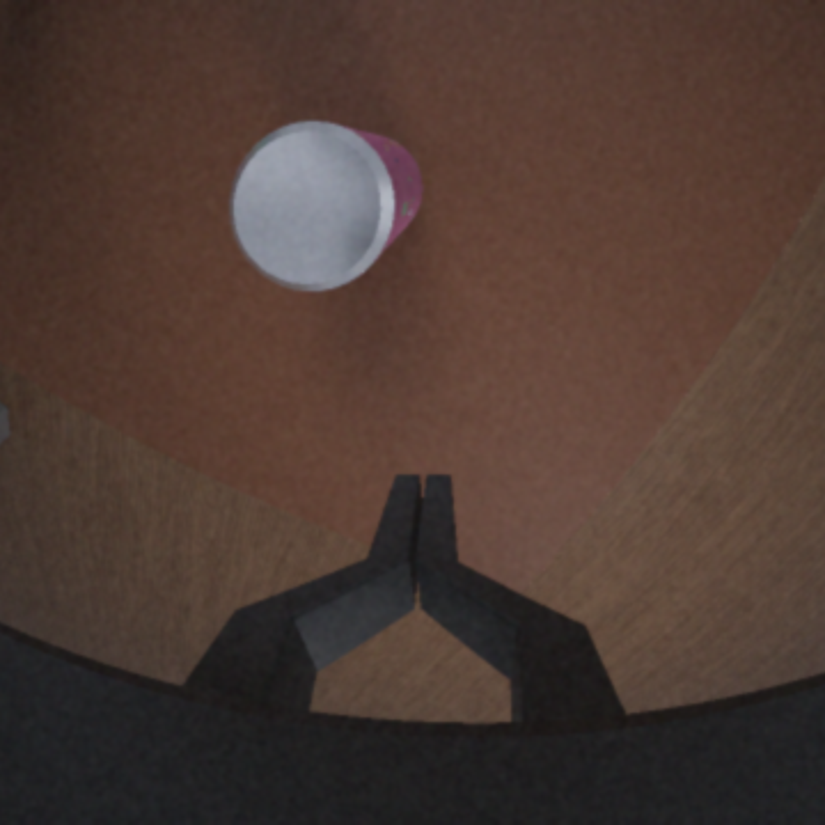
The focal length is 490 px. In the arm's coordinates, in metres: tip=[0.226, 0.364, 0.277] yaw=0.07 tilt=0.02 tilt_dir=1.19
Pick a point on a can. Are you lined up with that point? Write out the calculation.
Can: pixel (321, 202)
Where the gripper would land: (454, 266)
Offset right in the image ~ -0.043 m
Offset up in the image ~ 0.053 m
Image right, in the arm's axes = (cos(yaw), sin(yaw)) = (cos(0.07), sin(0.07)) = (0.998, 0.070)
Image up, in the arm's axes = (-sin(yaw), cos(yaw)) = (-0.070, 0.998)
Move = offset right * image right + offset up * image up = -0.043 * (0.998, 0.070) + 0.053 * (-0.070, 0.998) = (-0.047, 0.050) m
Goal = tip + move = (0.226, 0.364) + (-0.047, 0.050) = (0.179, 0.414) m
Distance to move = sqrt((-0.047)**2 + 0.050**2) = 0.069 m
Lined up (within 0.02 m)? 0.069 >= 0.02, so no
